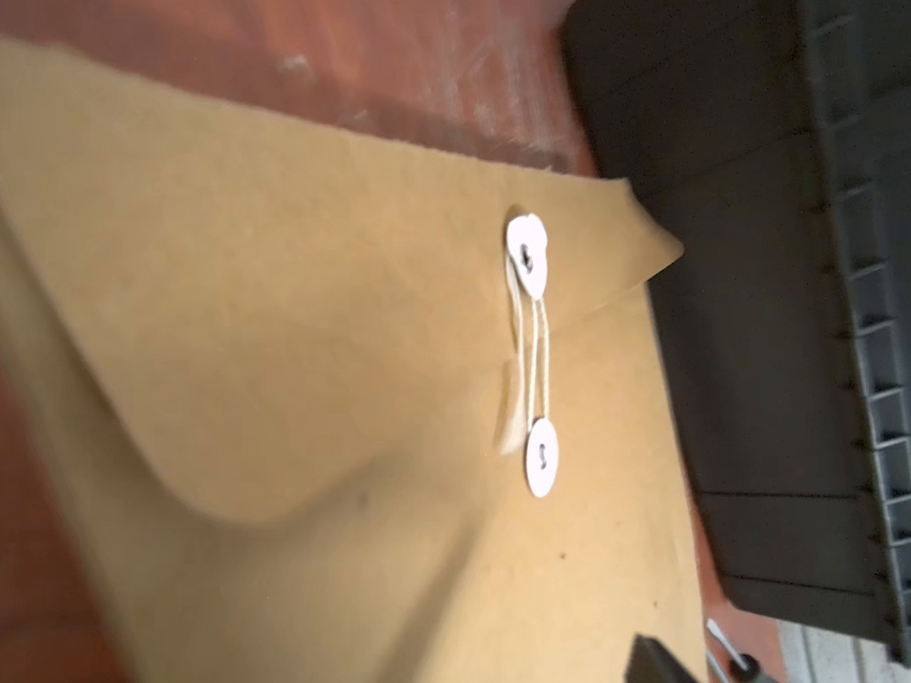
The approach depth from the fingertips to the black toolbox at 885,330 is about 5.1 inches.
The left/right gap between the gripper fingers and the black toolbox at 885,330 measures 7.2 inches right.
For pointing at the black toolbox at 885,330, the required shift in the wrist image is up.
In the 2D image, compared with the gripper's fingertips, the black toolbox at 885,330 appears higher.
